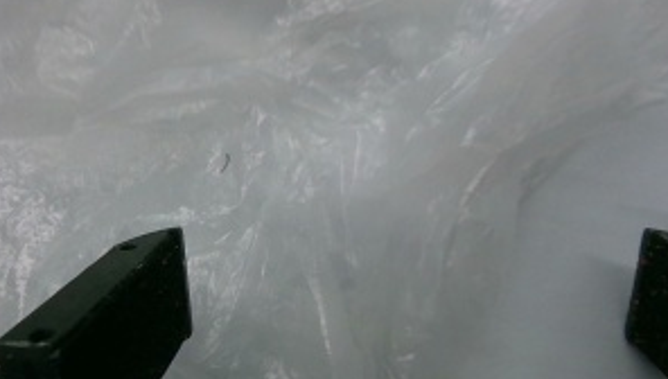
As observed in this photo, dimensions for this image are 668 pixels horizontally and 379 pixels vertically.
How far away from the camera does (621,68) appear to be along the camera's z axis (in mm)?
142

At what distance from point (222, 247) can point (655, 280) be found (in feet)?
0.34

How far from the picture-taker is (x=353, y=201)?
13.4cm

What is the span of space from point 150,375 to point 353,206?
2.59 inches

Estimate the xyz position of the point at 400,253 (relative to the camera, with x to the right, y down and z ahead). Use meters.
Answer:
(0.018, 0.017, 0.130)

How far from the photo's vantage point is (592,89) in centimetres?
14.2

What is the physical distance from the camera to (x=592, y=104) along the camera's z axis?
14.1 cm

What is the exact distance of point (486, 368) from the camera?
0.415 feet

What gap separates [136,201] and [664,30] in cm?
17.2

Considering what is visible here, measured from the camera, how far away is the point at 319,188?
0.14 meters

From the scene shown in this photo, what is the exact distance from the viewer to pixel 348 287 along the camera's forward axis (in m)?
0.12

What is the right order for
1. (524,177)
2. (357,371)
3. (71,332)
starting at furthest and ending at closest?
(524,177), (357,371), (71,332)

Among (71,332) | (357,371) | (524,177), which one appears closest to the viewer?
(71,332)

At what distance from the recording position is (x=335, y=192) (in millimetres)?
137

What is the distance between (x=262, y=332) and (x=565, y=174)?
0.10m

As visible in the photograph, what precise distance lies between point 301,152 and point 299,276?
0.125 ft

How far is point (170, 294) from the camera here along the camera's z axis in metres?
0.09

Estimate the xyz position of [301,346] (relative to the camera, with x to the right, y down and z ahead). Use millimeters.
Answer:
(-8, 38, 118)

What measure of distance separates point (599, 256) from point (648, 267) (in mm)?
45

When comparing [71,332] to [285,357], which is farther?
[285,357]

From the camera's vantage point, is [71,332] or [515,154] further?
[515,154]

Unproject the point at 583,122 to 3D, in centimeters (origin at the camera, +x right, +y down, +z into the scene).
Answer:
(7.3, -1.9, 14.0)

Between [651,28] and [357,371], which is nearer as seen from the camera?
[357,371]
